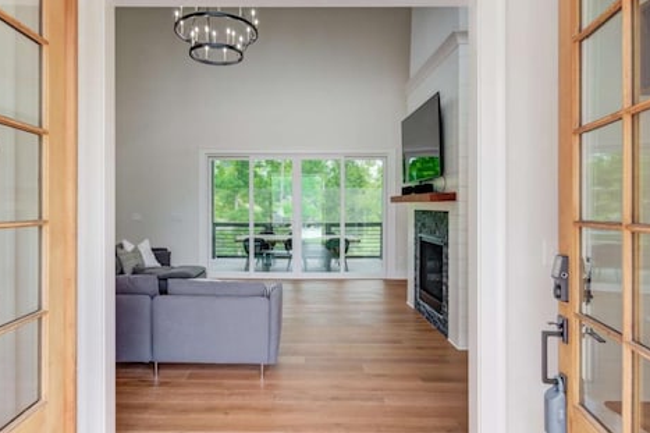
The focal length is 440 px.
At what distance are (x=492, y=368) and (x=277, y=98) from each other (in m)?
6.78

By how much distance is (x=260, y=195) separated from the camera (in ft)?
27.0

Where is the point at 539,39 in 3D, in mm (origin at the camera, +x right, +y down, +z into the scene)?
(966, -803, 2012)

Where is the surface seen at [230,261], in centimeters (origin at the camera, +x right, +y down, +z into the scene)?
(-178, 82, 822)

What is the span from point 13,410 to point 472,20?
2.37m

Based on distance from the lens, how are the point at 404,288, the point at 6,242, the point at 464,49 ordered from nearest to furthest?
the point at 6,242 < the point at 464,49 < the point at 404,288

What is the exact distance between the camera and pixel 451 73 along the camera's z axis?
199 inches

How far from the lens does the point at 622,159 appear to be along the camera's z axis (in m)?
1.28

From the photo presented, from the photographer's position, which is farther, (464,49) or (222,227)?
(222,227)

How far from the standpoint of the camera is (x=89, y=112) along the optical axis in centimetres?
197

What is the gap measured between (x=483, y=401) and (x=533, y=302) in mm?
505

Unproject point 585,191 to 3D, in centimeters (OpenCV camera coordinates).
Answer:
(86, -9, 150)

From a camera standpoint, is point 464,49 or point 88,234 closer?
point 88,234

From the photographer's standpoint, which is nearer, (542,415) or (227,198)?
(542,415)

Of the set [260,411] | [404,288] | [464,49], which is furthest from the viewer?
[404,288]

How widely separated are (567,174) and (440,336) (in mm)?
3615

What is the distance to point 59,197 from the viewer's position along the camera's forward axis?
152cm

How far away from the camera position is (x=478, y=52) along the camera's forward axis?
203 cm

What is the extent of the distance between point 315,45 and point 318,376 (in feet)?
20.5

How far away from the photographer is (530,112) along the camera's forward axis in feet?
6.65

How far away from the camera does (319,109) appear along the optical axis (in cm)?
806

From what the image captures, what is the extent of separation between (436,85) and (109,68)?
4.48 metres

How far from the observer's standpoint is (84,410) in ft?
6.63
